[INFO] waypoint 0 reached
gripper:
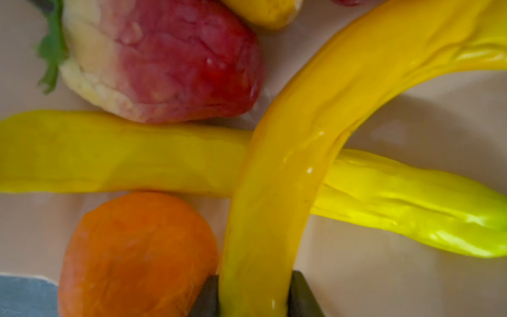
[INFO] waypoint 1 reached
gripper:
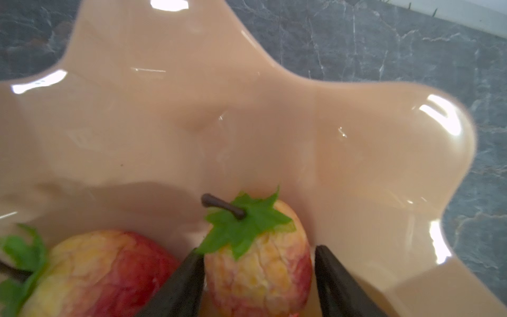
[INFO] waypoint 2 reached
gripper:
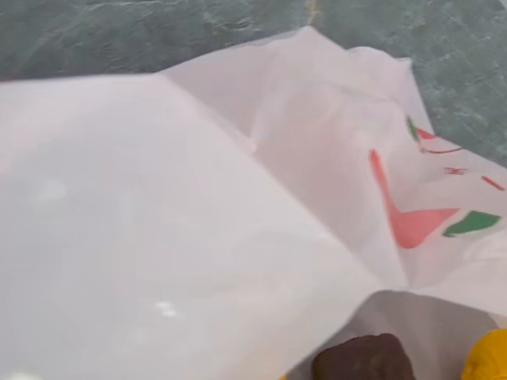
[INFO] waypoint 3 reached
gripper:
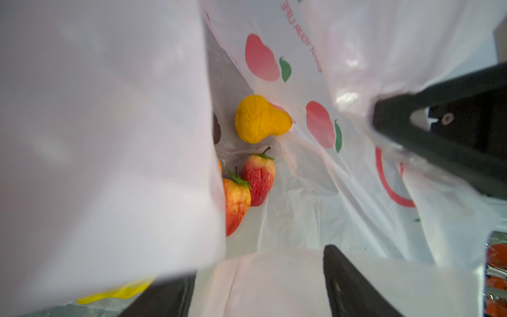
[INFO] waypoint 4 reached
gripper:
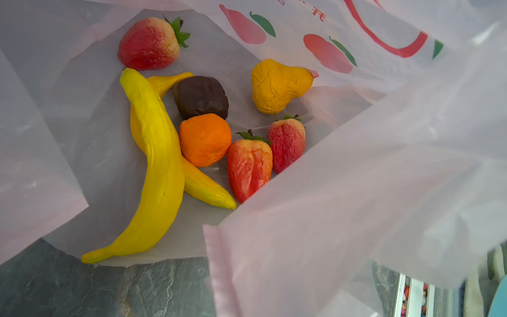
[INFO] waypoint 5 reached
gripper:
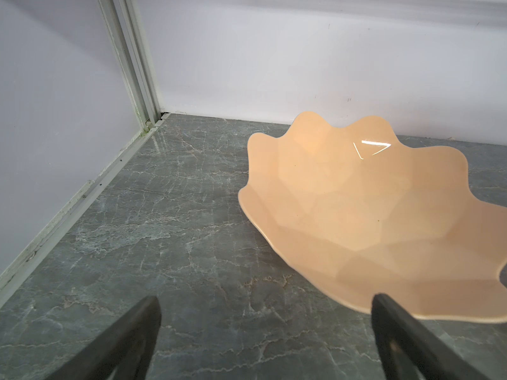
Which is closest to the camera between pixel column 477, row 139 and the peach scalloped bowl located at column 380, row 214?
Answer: the peach scalloped bowl located at column 380, row 214
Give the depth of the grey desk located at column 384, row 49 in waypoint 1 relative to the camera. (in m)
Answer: approximately 0.129 meters
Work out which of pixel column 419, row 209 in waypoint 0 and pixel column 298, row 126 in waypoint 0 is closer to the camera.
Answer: pixel column 298, row 126 in waypoint 0
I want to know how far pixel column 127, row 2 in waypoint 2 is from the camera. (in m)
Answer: approximately 0.414 meters
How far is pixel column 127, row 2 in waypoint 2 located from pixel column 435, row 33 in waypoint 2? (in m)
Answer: approximately 0.276 meters
